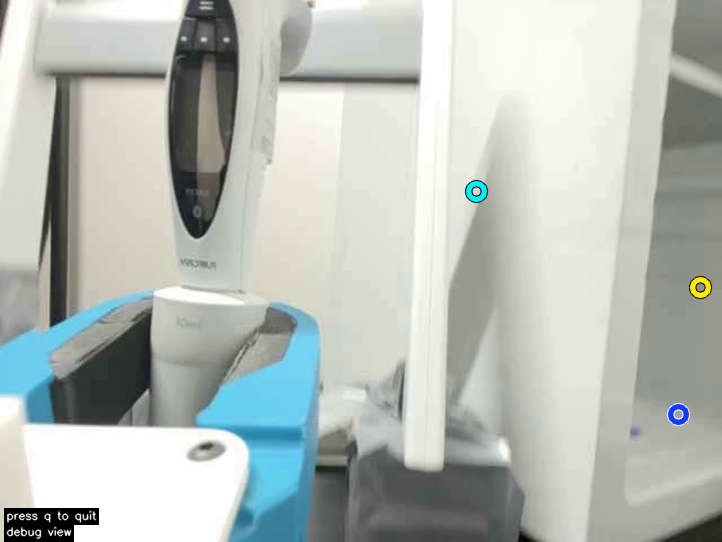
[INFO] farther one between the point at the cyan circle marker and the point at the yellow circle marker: the point at the yellow circle marker
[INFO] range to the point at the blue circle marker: 49 centimeters
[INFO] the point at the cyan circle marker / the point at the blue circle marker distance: 32 centimeters
